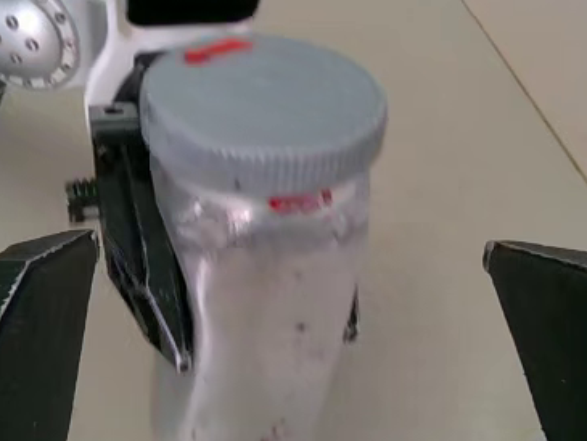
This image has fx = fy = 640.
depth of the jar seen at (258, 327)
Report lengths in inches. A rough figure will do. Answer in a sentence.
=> The z-distance from the camera to the jar seen at (258, 327) is 5 in.
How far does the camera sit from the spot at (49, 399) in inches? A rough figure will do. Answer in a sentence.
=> The camera is separated from the spot at (49, 399) by 3 in.
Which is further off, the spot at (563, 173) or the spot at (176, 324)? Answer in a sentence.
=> Checking the spot at (563, 173) against the spot at (176, 324), the farther from the camera turns out to be the spot at (563, 173).
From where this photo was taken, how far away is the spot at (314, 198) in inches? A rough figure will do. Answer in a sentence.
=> Along the camera's viewing axis, the spot at (314, 198) is 5 in out.
